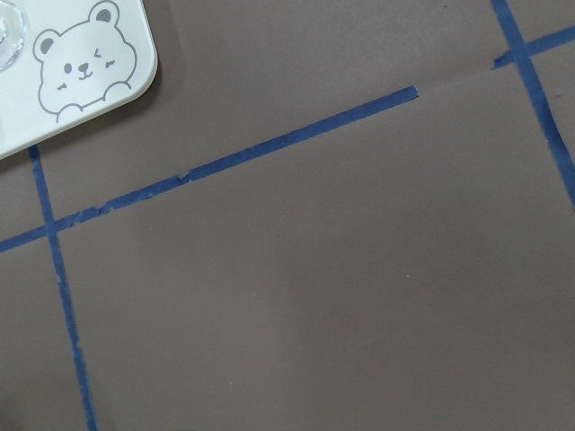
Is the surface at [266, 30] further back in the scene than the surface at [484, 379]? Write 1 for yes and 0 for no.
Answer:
1
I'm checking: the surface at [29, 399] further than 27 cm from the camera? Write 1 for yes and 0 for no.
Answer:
1
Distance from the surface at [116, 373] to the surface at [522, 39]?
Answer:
39.8 cm
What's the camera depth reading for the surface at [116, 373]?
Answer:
34.0 cm
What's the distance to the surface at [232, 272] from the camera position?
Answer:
32.4 cm
